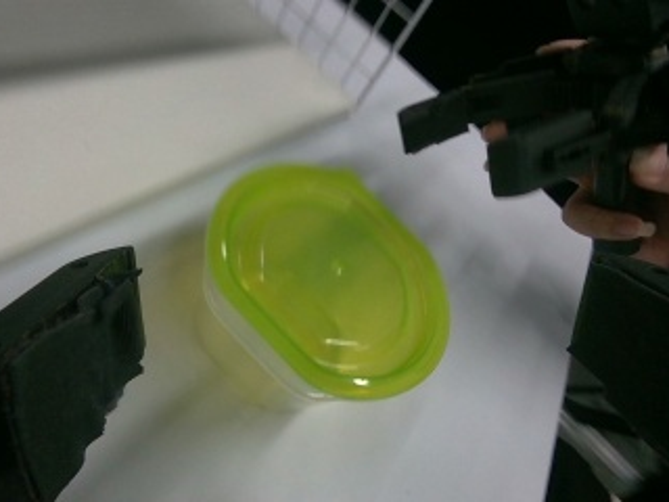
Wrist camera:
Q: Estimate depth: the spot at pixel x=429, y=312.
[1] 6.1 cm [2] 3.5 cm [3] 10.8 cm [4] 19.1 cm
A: [4] 19.1 cm
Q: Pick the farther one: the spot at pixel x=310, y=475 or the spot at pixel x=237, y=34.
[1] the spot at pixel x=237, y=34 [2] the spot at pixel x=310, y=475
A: [1] the spot at pixel x=237, y=34
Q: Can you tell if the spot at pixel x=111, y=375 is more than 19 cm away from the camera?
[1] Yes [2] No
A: [2] No
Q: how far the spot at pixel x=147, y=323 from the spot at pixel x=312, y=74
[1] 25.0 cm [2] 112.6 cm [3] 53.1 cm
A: [1] 25.0 cm
